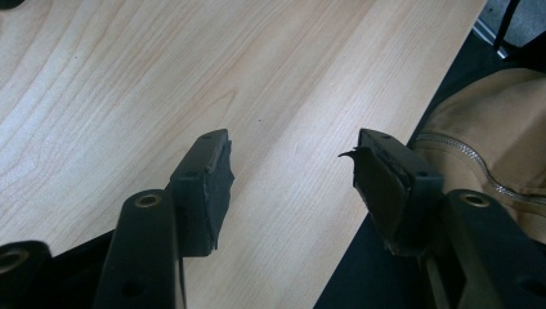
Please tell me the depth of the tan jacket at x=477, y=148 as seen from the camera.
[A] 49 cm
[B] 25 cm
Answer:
B
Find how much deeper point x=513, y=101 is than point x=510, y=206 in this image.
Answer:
4 cm
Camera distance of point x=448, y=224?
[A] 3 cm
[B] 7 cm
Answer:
B
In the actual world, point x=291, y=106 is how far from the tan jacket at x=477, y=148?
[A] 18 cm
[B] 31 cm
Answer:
A
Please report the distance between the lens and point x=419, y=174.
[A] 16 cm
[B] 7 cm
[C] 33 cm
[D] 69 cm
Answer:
B
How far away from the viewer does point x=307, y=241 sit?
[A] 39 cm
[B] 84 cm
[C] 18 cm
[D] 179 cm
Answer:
C
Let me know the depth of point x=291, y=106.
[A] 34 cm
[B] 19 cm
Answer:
B
